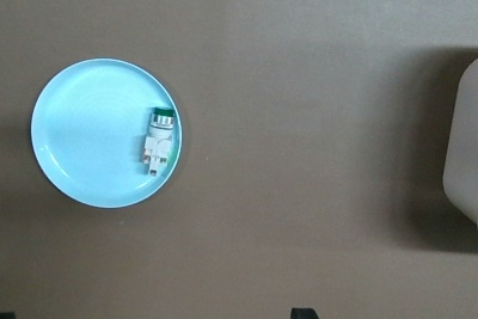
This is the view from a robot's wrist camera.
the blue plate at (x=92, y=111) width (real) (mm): 186
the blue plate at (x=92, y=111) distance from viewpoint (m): 0.575
